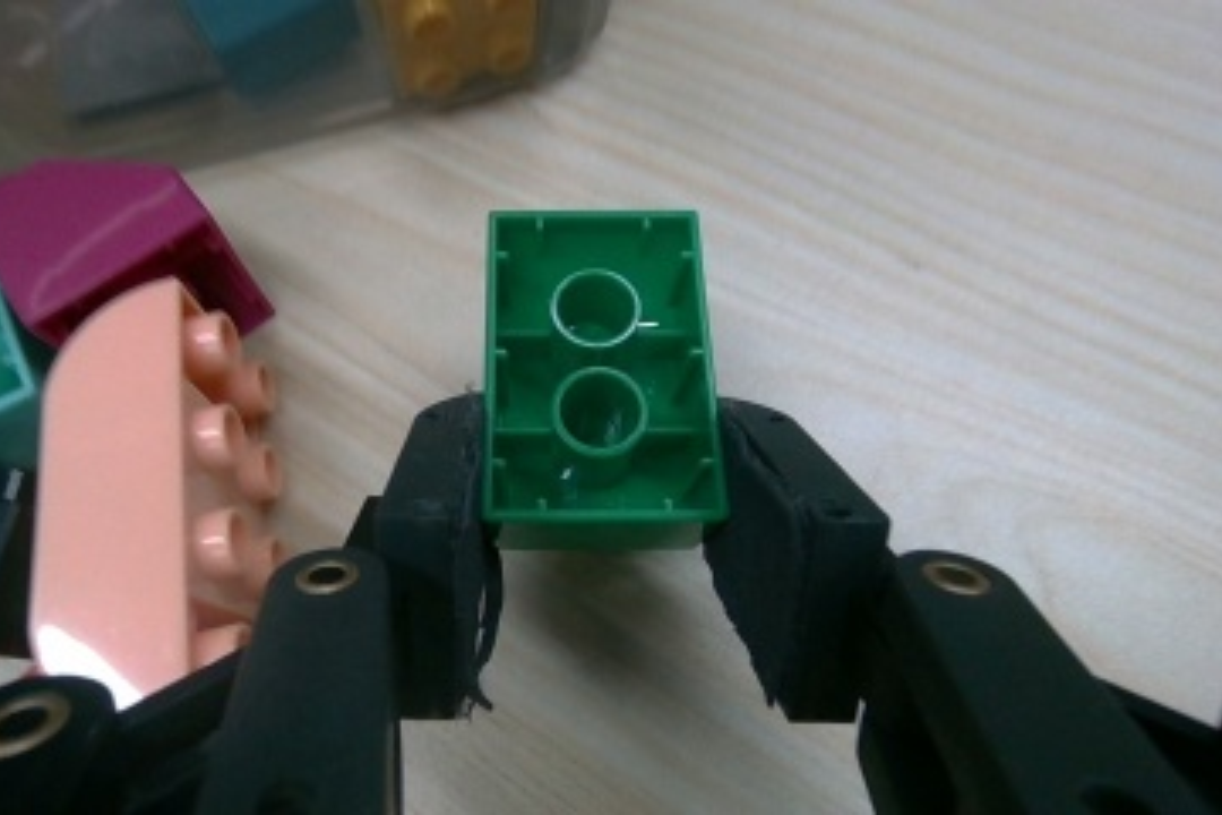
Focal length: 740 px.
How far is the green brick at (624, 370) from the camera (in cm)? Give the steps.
Actual size ≈ 2.8 cm
Edge pixels: (487, 370), (711, 370)
Size in the image = 711 − 487 = 224 px
Distance from the camera = focal length × actual size ÷ size in the image = 740 × 2.8 ÷ 224 = 9.2 cm
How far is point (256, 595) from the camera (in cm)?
8.8
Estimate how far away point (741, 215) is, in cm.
15.2
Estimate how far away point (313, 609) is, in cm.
6.3
